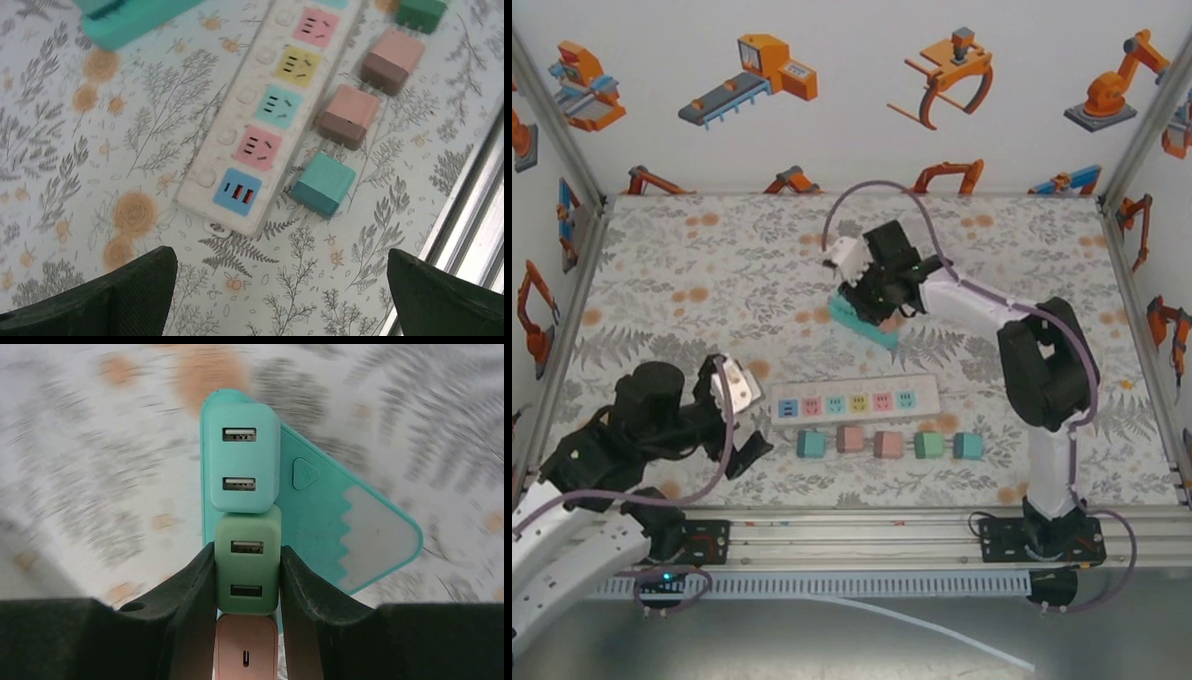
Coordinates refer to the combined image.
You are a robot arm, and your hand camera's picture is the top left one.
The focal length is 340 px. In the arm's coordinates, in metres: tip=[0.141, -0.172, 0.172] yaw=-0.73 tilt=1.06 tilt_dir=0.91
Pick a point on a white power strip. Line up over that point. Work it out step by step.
White power strip: pixel (263, 122)
Going straight down, the gripper lands at: (304, 265)
Gap right in the picture ≈ -0.033 m
Gap up in the picture ≈ 0.124 m
Picture right, in the arm's axes = (cos(yaw), sin(yaw)) = (cos(-0.73), sin(-0.73)) = (0.745, -0.667)
Picture up, in the arm's axes = (-sin(yaw), cos(yaw)) = (0.667, 0.745)
Move = gap right × picture right + gap up × picture up = -0.033 × (0.745, -0.667) + 0.124 × (0.667, 0.745) = (0.058, 0.114) m
New position = tip + move = (0.141, -0.172) + (0.058, 0.114) = (0.199, -0.058) m
Length of the move = √(0.058² + 0.114²) = 0.128 m
Lined up before the move (within 0.02 m)? 0.128 ≥ 0.02, so no
